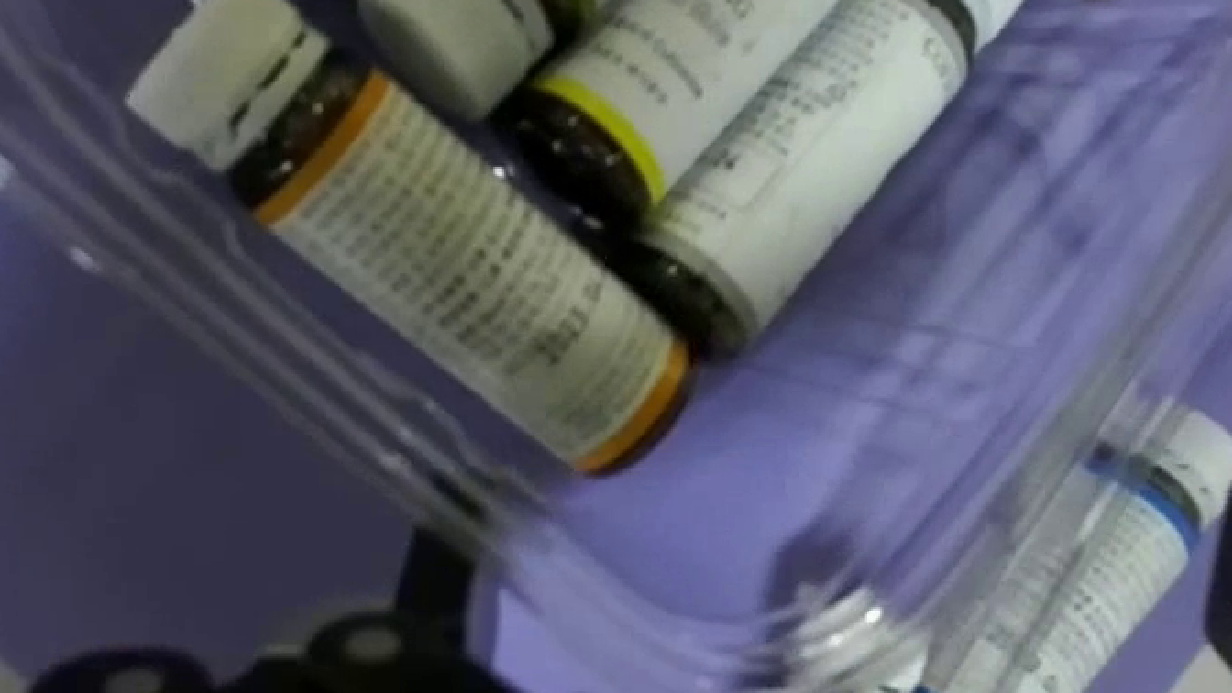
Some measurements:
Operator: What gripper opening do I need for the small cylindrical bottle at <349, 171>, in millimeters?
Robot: about 23 millimeters
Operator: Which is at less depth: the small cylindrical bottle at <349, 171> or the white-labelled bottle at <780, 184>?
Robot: the small cylindrical bottle
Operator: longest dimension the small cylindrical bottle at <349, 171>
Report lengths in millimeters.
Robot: about 79 millimeters
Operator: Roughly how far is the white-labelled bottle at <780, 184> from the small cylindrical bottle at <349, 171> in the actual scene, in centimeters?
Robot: about 5.8 centimeters
